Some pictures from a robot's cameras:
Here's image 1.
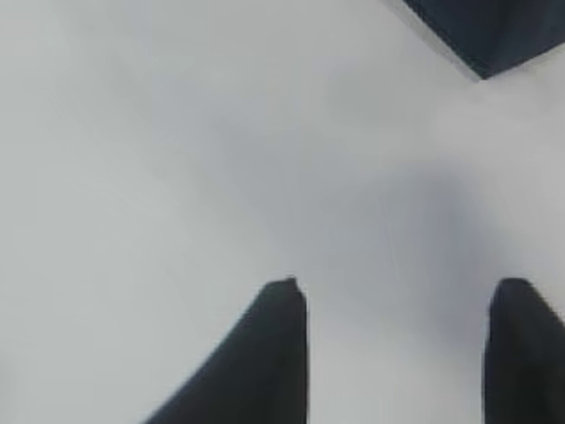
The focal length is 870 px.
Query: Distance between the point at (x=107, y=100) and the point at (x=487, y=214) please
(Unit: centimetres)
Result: ~24.8 centimetres
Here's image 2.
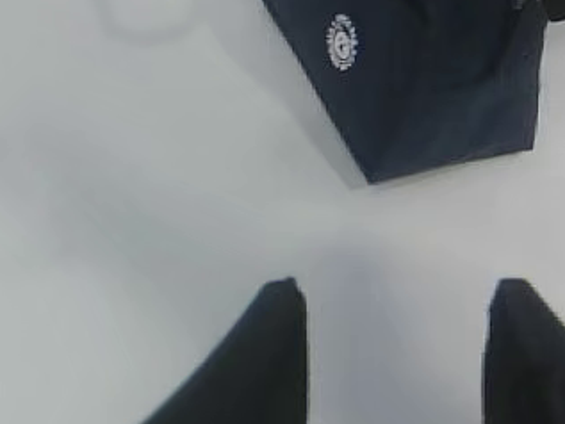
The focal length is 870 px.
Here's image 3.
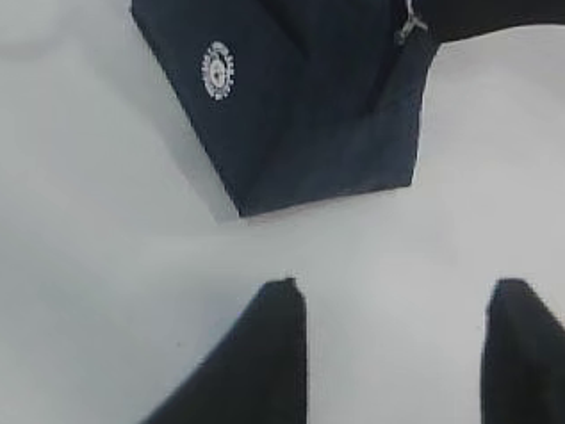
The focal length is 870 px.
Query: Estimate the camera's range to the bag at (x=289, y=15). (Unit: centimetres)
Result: Estimated at 45.9 centimetres.
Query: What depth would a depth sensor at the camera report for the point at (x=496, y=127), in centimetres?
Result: About 60.1 centimetres.
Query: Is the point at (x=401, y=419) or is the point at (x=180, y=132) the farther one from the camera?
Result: I'd go with the point at (x=180, y=132).
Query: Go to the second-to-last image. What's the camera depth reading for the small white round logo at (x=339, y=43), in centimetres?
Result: Somewhere near 53.7 centimetres.
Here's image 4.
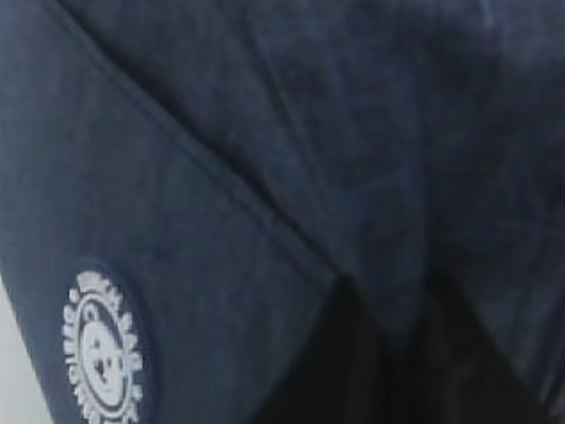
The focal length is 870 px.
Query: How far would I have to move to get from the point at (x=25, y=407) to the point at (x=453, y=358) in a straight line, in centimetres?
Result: My estimate is 20.1 centimetres.
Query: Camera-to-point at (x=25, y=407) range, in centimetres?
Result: Around 27.0 centimetres.
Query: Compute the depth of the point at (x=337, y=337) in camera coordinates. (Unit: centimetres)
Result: Maybe 10.1 centimetres.
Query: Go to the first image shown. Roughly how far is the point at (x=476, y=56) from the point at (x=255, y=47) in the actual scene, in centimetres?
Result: It's about 14.7 centimetres.
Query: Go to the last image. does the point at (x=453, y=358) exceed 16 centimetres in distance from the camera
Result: no
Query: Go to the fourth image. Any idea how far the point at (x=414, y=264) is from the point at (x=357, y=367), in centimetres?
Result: My estimate is 2.1 centimetres.
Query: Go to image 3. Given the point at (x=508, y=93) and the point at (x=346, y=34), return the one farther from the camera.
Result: The more distant is the point at (x=508, y=93).
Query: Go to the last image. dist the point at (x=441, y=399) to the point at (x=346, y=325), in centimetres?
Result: Roughly 1.9 centimetres.
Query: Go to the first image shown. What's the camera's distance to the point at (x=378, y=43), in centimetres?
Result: Its depth is about 56.7 centimetres.
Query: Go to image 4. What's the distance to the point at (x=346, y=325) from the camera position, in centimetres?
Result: I'd estimate 10.3 centimetres.
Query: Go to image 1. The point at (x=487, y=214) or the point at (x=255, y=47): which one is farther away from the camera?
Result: The point at (x=255, y=47) sits farther back.
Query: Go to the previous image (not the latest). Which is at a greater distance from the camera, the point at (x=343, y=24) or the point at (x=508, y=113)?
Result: The point at (x=508, y=113).
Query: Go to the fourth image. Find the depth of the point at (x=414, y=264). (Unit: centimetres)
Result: Approximately 11.1 centimetres.
